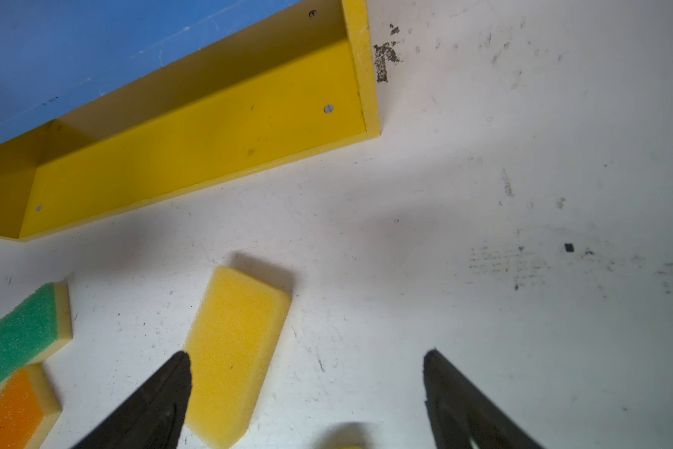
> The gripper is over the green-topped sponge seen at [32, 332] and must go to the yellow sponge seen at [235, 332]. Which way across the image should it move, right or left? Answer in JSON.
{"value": "right"}
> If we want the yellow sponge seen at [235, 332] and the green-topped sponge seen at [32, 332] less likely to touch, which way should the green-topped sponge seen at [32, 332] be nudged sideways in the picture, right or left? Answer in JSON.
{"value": "left"}
